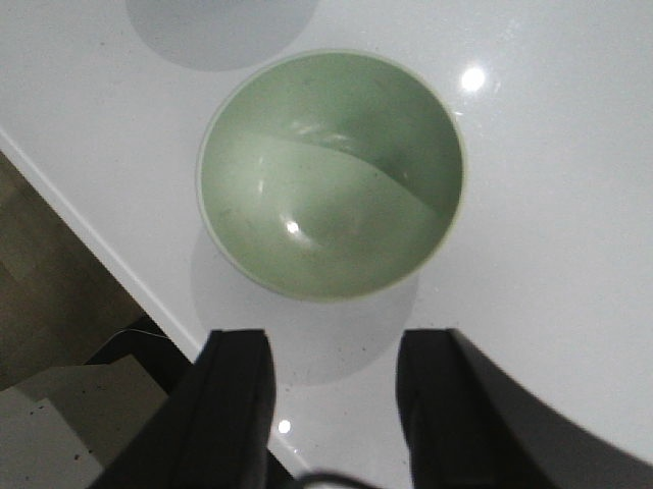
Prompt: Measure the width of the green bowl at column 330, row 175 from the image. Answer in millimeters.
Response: 128 mm

